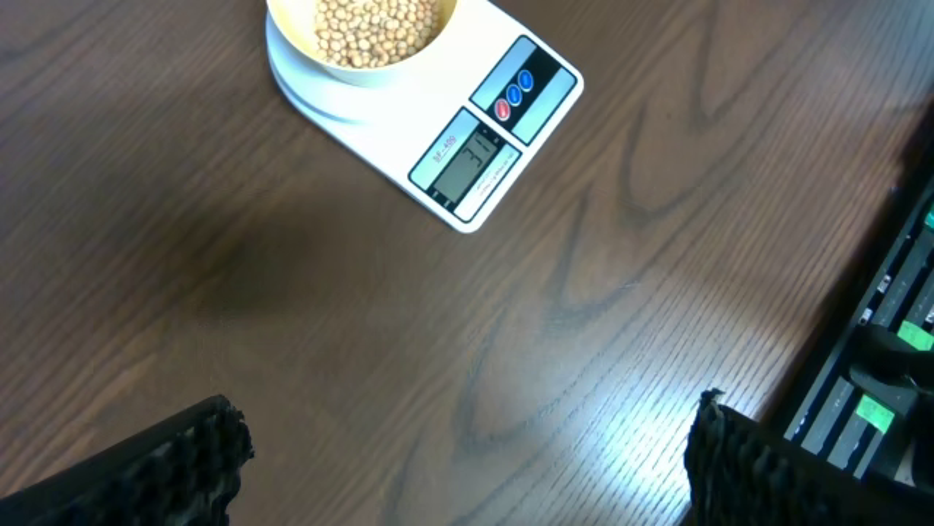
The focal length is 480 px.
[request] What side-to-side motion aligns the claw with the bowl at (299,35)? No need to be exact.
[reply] Best guess: 11 cm left.
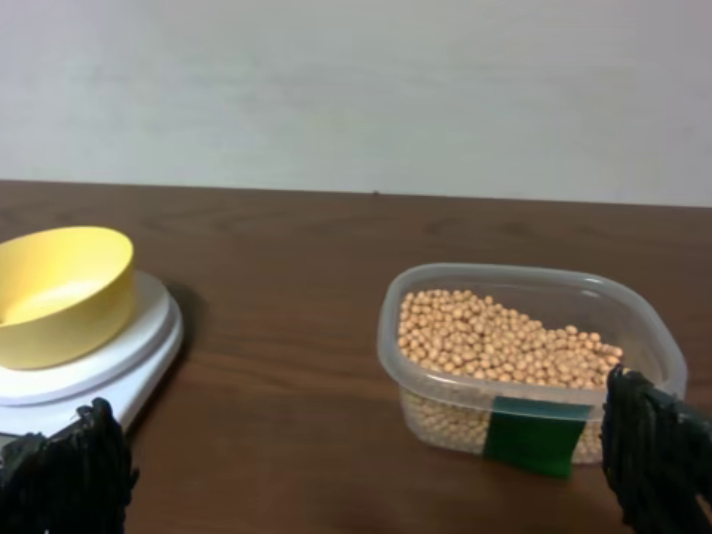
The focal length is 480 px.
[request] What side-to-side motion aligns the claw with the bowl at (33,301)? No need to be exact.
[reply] Best guess: 23 cm left.
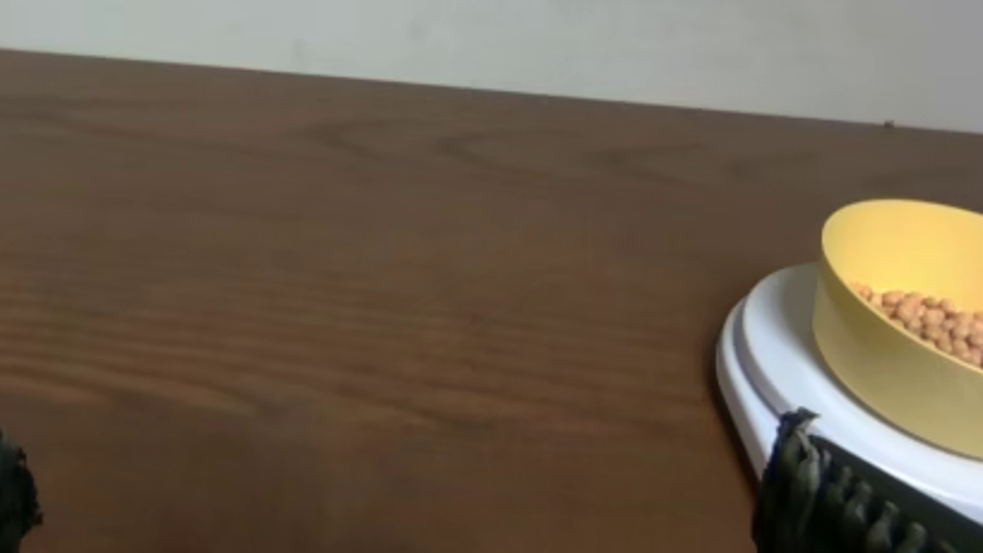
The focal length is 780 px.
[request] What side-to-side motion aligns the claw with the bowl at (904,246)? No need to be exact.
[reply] Best guess: 22 cm right.
